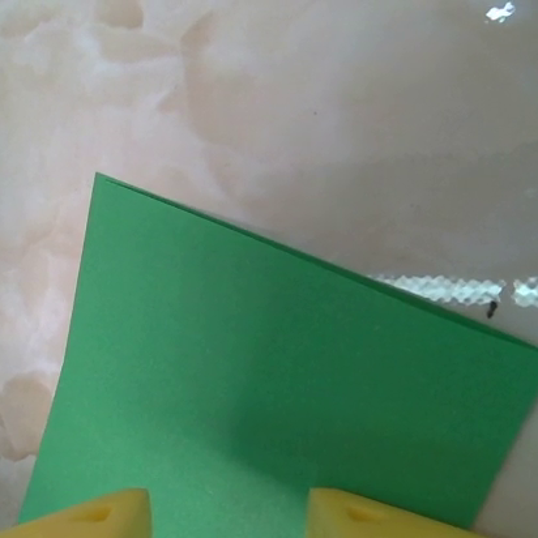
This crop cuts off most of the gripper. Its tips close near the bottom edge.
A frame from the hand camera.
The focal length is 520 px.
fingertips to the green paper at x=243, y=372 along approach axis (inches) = 0.6
